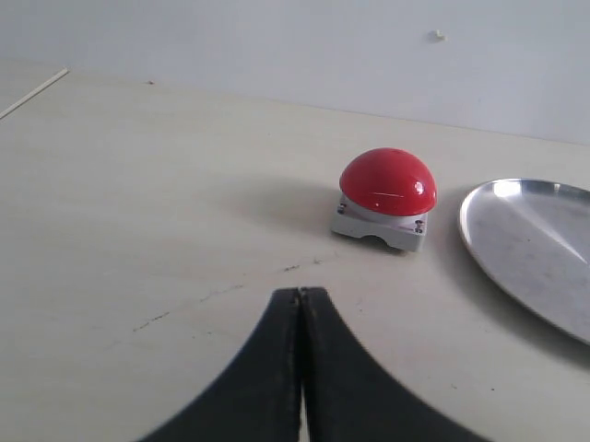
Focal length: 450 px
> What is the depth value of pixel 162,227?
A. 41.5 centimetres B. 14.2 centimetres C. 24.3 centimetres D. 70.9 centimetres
A. 41.5 centimetres
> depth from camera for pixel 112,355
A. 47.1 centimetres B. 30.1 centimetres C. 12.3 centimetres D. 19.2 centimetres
B. 30.1 centimetres
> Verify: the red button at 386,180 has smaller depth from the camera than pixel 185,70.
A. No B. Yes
B. Yes
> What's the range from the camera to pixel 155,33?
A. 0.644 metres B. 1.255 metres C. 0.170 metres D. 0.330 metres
A. 0.644 metres
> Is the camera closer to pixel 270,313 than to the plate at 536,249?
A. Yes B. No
A. Yes
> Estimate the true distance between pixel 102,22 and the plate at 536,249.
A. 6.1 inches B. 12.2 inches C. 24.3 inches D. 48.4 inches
C. 24.3 inches
